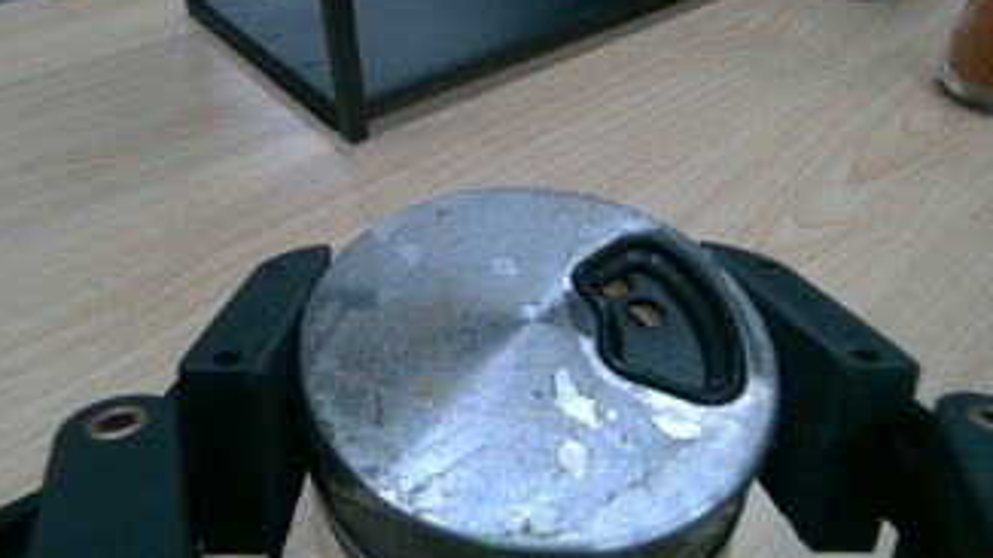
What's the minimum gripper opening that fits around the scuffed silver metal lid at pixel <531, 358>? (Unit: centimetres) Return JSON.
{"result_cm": 5.3}
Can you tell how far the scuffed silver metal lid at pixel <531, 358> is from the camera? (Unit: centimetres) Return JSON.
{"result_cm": 7.6}
